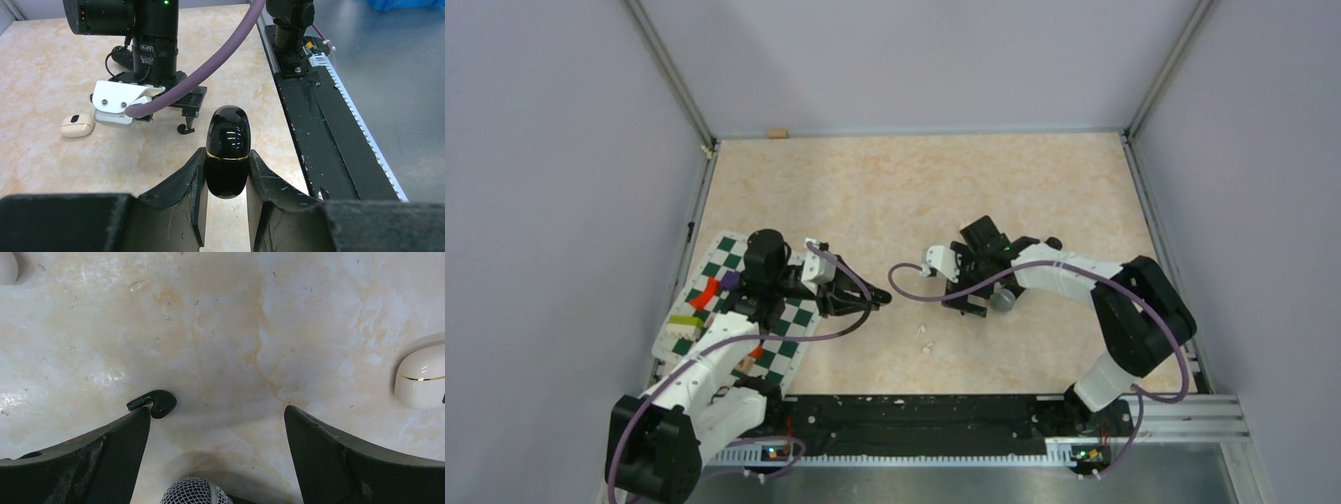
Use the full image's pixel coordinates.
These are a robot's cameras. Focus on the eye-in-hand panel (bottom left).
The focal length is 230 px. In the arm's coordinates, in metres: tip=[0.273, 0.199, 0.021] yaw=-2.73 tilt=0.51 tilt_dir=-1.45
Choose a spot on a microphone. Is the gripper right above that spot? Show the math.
Microphone: at (195, 492)
Going straight down, the gripper lands at: (214, 405)
Offset right in the picture ~ -0.016 m
Offset up in the picture ~ -0.051 m
Picture right, in the arm's axes = (cos(yaw), sin(yaw)) = (cos(-2.73), sin(-2.73)) = (-0.916, -0.400)
Picture up, in the arm's axes = (-sin(yaw), cos(yaw)) = (0.400, -0.916)
Move = offset right * picture right + offset up * picture up = -0.016 * (-0.916, -0.400) + (-0.051) * (0.400, -0.916) = (-0.006, 0.053) m
Goal = tip + move = (0.273, 0.199) + (-0.006, 0.053) = (0.267, 0.252) m
Length of the move = sqrt((-0.006)**2 + 0.053**2) = 0.053 m
Lined up (within 0.02 m)? 0.053 >= 0.02, so no
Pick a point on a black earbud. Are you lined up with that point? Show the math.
Black earbud: at (158, 403)
Going straight down, the gripper lands at: (214, 405)
Offset right in the picture ~ -0.037 m
Offset up in the picture ~ 0.005 m
Picture right, in the arm's axes = (cos(yaw), sin(yaw)) = (cos(-2.73), sin(-2.73)) = (-0.916, -0.400)
Picture up, in the arm's axes = (-sin(yaw), cos(yaw)) = (0.400, -0.916)
Move = offset right * picture right + offset up * picture up = -0.037 * (-0.916, -0.400) + 0.005 * (0.400, -0.916) = (0.036, 0.010) m
Goal = tip + move = (0.273, 0.199) + (0.036, 0.010) = (0.309, 0.209) m
Length of the move = sqrt(0.036**2 + 0.010**2) = 0.037 m
Lined up (within 0.02 m)? 0.037 >= 0.02, so no
